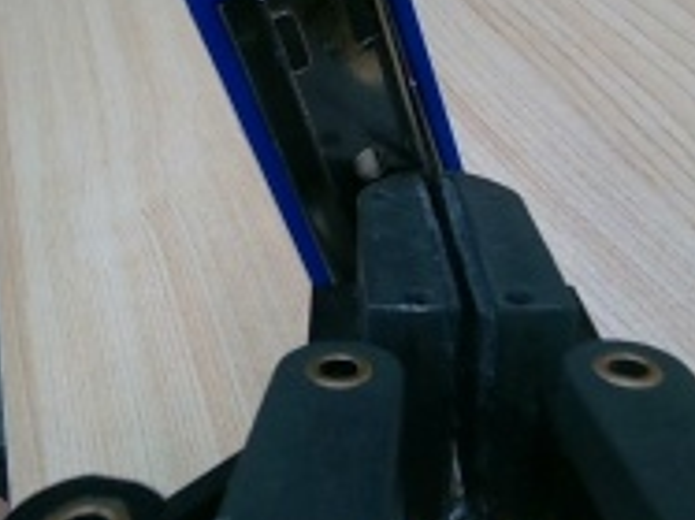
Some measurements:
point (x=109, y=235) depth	25.7 centimetres
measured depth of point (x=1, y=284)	25.5 centimetres
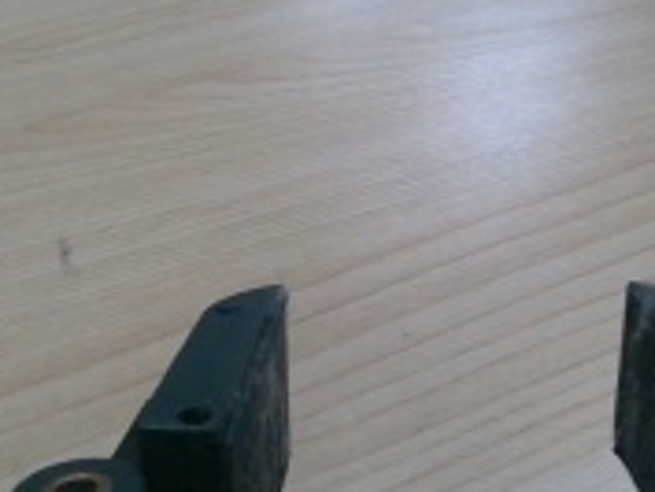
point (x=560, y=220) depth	22.6 centimetres
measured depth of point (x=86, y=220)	23.5 centimetres
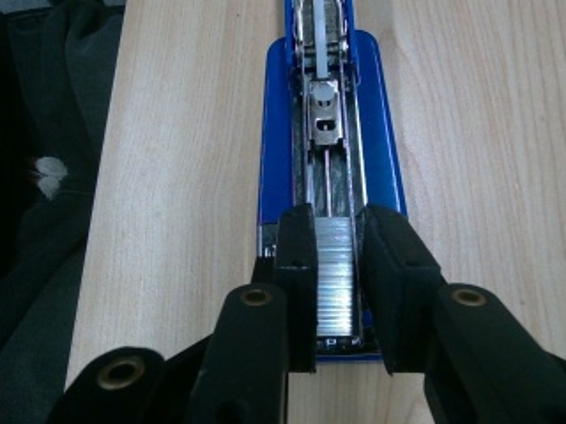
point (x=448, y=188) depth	15.0 centimetres
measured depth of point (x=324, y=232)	9.8 centimetres
